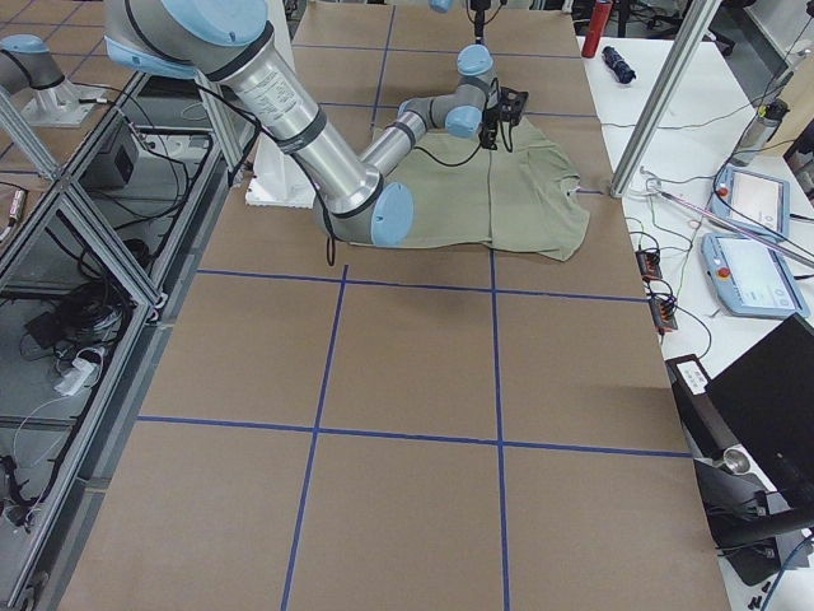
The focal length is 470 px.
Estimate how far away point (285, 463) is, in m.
0.981
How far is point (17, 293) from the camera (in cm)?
208.8
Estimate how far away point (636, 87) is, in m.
1.973
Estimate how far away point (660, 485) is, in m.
0.956
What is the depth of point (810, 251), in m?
1.462
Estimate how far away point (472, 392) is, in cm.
107.2
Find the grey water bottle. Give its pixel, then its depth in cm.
(768, 117), 155.8 cm
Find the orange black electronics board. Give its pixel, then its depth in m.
(649, 264), 1.374 m
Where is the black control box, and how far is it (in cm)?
(113, 163), 238.9 cm
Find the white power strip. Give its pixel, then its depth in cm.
(82, 369), 183.9 cm
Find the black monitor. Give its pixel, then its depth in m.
(767, 399), 0.865 m
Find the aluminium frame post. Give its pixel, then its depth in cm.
(693, 28), 102.7 cm
